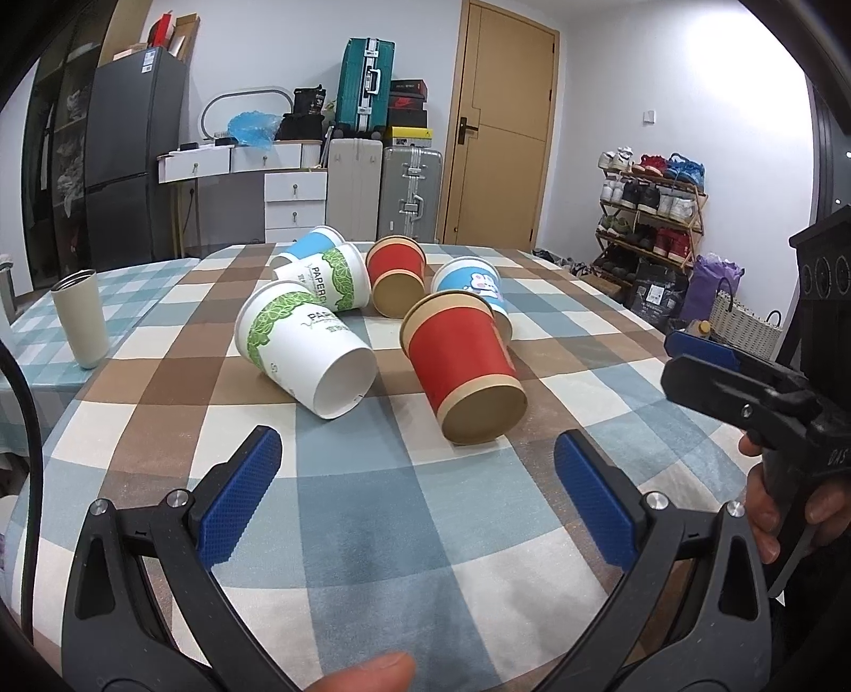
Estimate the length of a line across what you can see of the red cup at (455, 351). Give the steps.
Physical size ≈ 10.5 cm
Endpoints: (431, 294), (493, 440)
Apparent size = √((493 − 431)² + (440 − 294)²) = 159 px
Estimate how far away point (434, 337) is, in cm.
20.4
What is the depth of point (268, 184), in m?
1.548
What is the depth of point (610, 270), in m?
1.893
